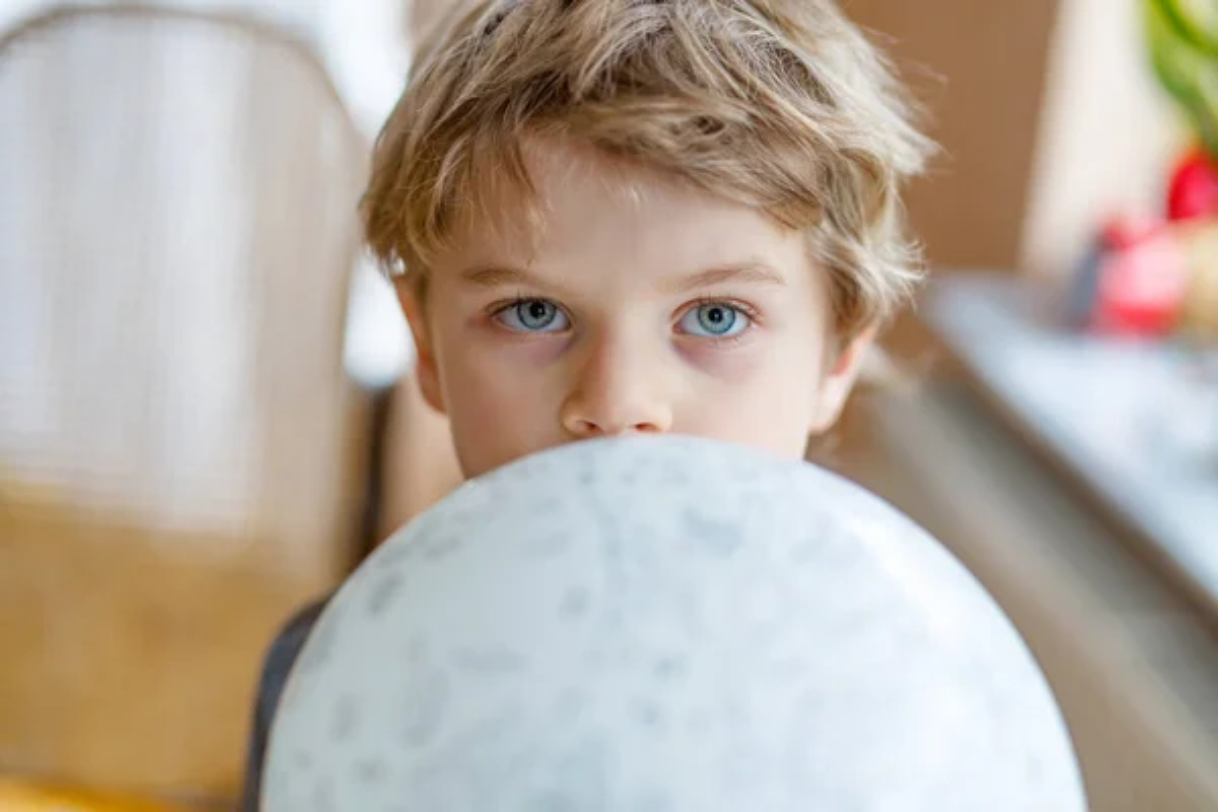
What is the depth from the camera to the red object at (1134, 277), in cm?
136.5
